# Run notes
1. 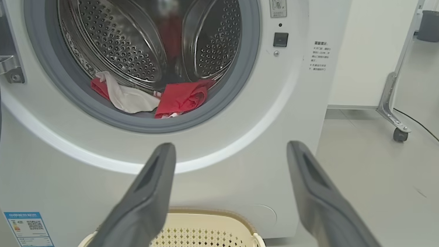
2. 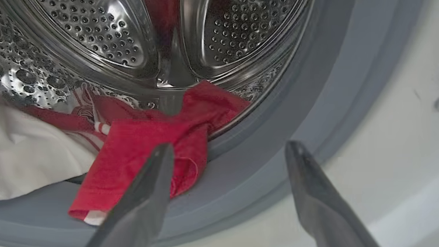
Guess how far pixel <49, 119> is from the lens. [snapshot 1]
48.4 centimeters.
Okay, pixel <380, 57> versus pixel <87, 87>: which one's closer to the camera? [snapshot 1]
Pixel <87, 87>.
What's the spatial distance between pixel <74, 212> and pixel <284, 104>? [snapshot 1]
45.4 centimeters.
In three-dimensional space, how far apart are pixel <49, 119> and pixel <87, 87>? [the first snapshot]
8.6 centimeters.
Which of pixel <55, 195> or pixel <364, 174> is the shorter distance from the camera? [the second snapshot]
Pixel <364, 174>.
